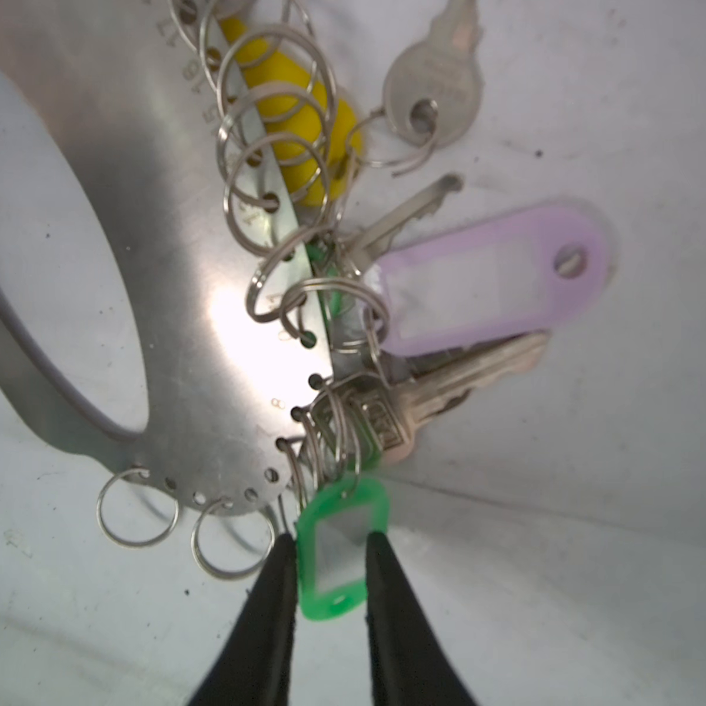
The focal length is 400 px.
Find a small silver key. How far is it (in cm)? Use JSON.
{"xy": [434, 82], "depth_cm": 7.9}
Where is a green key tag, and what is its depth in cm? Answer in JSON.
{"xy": [348, 510], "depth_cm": 8.8}
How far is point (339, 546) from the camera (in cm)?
8.9
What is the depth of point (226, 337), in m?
0.100
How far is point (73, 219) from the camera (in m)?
0.109
